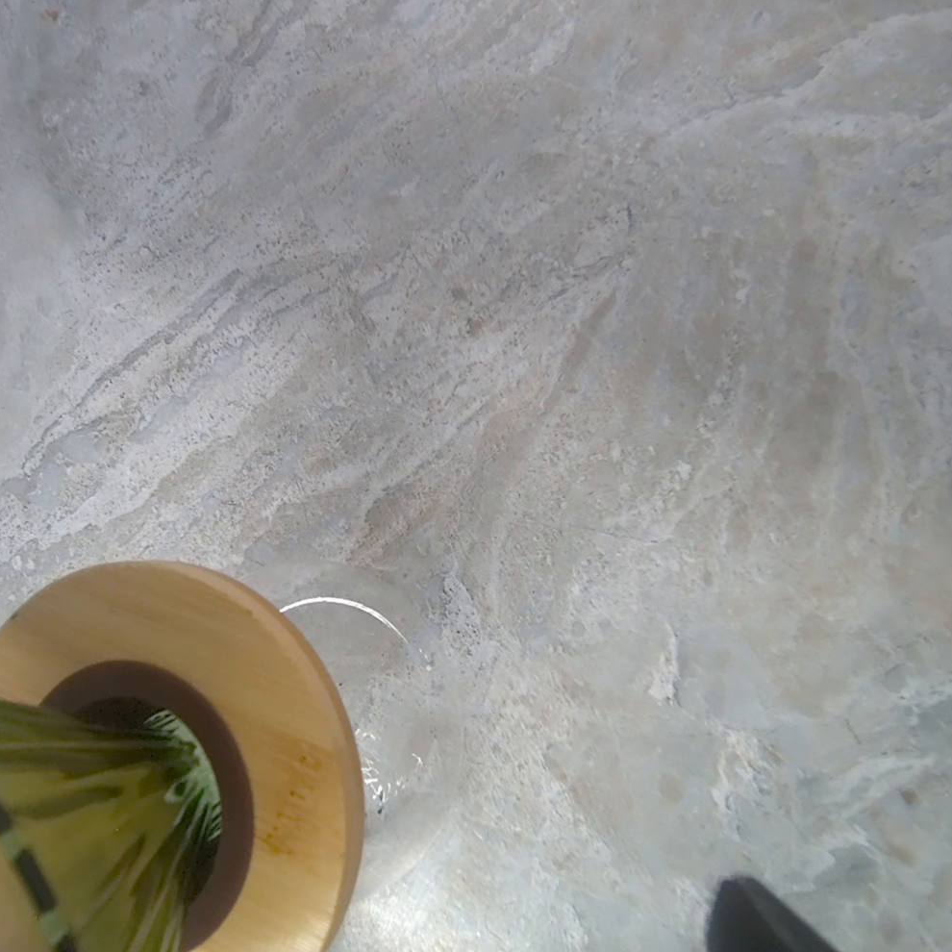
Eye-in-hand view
In the wrist camera view, aligning the jaws with the green ribbed dripper takes a move of 44 millimeters left and 14 millimeters up.
The gripper's remaining advance to be level with the green ribbed dripper is 6 millimeters.
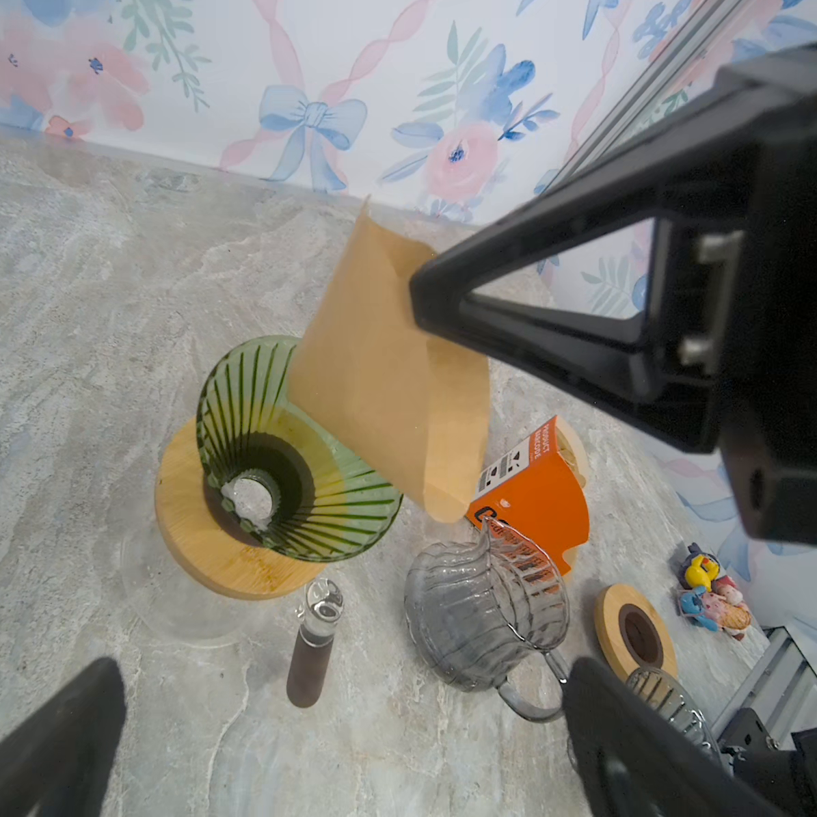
In the wrist camera view, aligning the jaws with the brown paper coffee filter at (385, 382) takes a move of 13 millimeters right and 29 millimeters up.
The gripper's remaining advance to be level with the orange box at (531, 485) is 280 millimeters.
